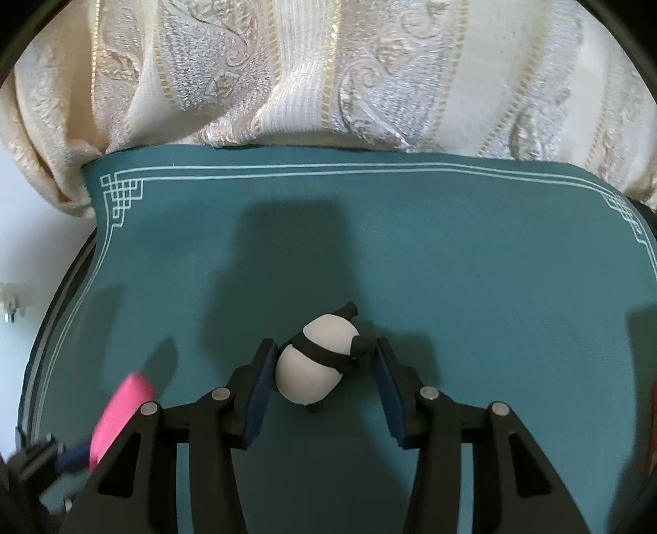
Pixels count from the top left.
Q1. Check: the point at (126, 312) nearer than 30 centimetres to camera? Yes or no?
A1. yes

Q2. Would the point at (331, 400) be more than 5 centimetres from the camera in this shot? Yes or no?
A2. yes

Q3. For the point at (392, 151) and the point at (160, 346), how much farther from the camera is the first?
A3. approximately 7.6 centimetres

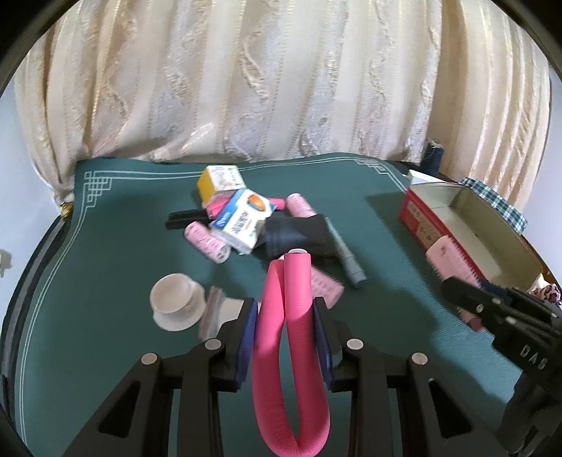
Q4. Check: the point at (132, 230) nearer than 20 centimetres to camera? Yes or no?
A4. no

Q5. Would the point at (211, 345) be more than 5 centimetres from the camera in this shot? Yes or no?
A5. yes

Q6. For the point at (364, 119) and the point at (230, 193), how much farther from the camera is the first?
A6. approximately 15.4 centimetres

